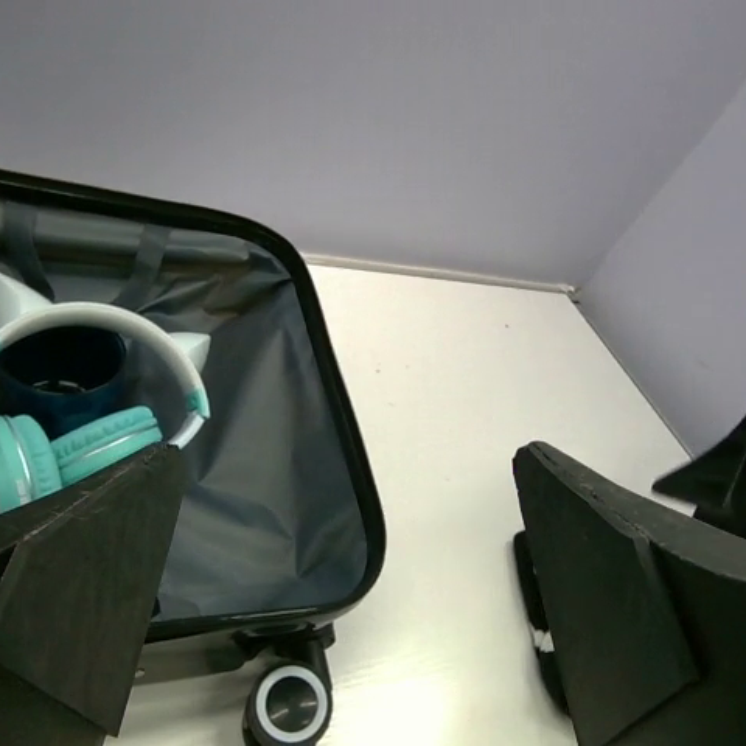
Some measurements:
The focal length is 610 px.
Input: To grab the caster wheel at 291,706, do I steer left or right?
Output: Left
